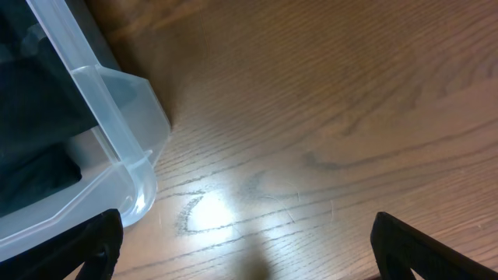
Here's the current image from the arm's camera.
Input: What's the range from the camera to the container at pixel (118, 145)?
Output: 139 mm
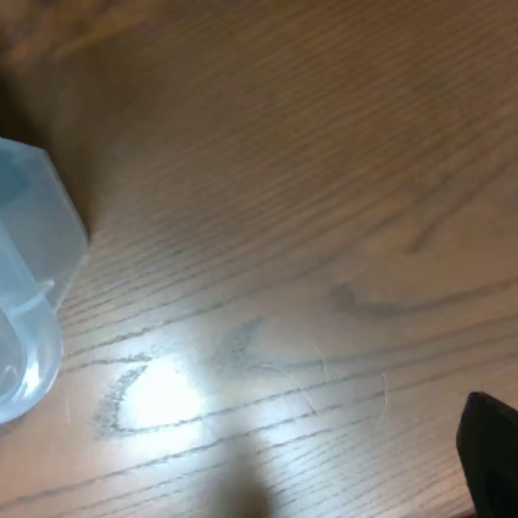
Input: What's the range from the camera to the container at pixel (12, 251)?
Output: 142 mm
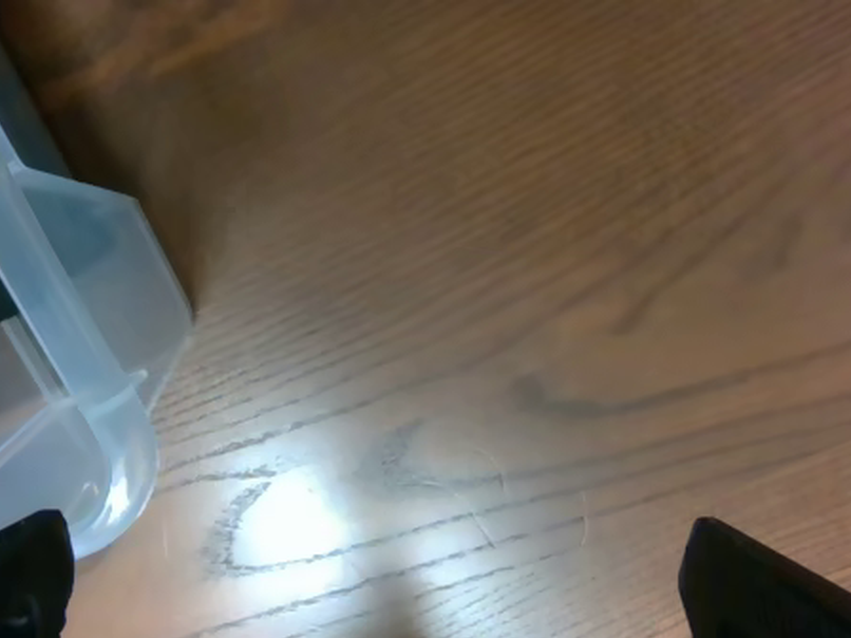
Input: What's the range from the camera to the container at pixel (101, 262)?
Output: 255 mm
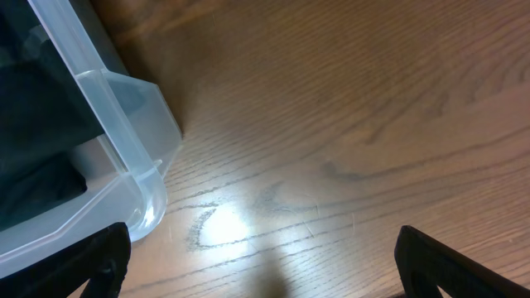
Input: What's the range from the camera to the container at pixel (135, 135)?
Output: 142 mm
